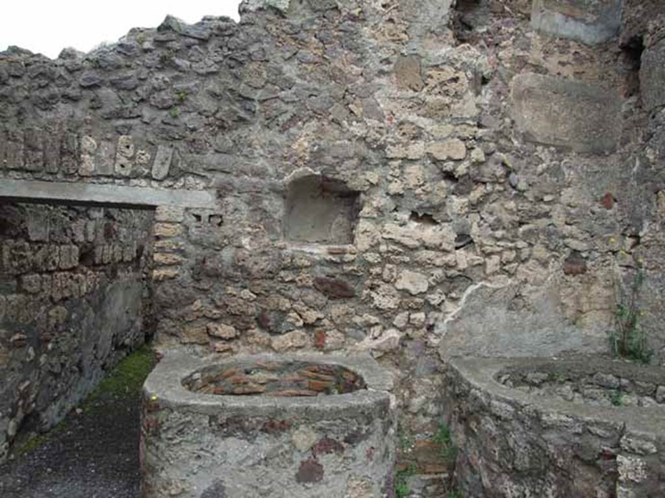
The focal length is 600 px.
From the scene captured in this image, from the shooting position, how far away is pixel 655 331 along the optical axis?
11.7ft

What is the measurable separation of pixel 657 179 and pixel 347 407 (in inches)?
93.3

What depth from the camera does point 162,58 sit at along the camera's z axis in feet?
11.0

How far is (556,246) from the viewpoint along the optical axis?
3.75m

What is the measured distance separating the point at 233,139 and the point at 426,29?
1.33 metres

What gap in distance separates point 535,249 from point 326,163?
140 centimetres

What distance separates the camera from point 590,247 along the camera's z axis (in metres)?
3.81

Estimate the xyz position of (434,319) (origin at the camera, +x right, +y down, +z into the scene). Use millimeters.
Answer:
(605, 417, 3557)

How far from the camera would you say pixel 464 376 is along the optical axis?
3221mm

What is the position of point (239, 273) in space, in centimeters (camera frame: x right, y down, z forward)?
(-52, 14, 339)

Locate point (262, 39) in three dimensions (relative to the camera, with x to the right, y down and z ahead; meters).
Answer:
(-0.40, -1.19, 3.43)

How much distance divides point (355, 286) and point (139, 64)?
1.74 meters

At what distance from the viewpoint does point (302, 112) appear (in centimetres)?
346

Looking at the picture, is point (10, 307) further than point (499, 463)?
Yes

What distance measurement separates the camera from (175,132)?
3359 millimetres

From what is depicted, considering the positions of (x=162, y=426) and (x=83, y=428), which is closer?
(x=162, y=426)

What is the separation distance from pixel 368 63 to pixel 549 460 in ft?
7.63

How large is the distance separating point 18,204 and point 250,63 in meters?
1.56

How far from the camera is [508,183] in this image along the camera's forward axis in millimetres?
3686

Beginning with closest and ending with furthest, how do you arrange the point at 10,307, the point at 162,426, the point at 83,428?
the point at 162,426 < the point at 10,307 < the point at 83,428

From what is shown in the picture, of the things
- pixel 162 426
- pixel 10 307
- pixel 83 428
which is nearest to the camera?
pixel 162 426

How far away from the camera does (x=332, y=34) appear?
349cm
